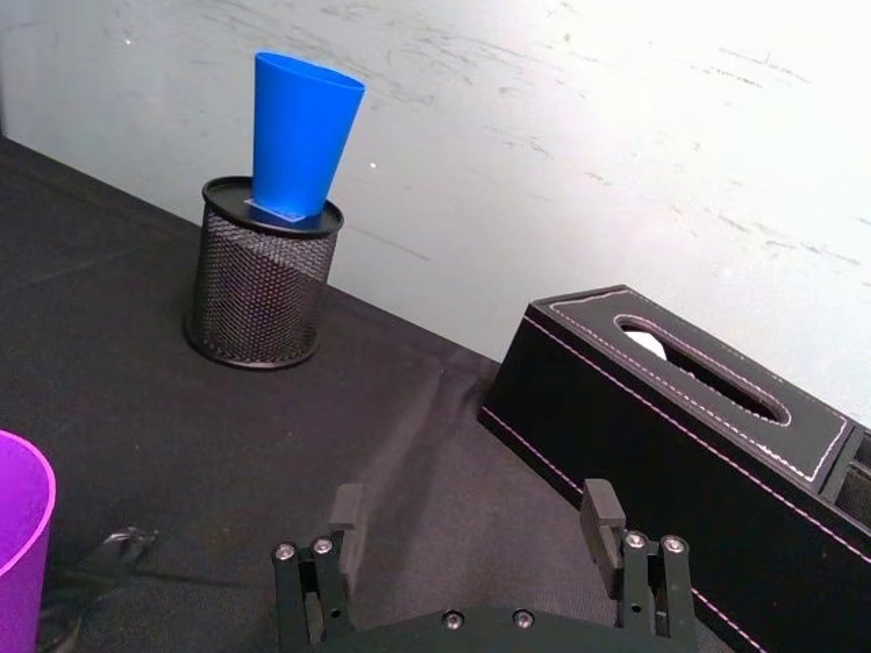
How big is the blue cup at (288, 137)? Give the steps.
Real span ≈ 9.4 cm
Edges: (265, 208), (313, 65)
Span in pixels = √((313 − 265)² + (208 − 65)²) = 151 px
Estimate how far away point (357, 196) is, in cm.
71.2
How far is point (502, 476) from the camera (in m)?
0.325
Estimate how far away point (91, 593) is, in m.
0.200
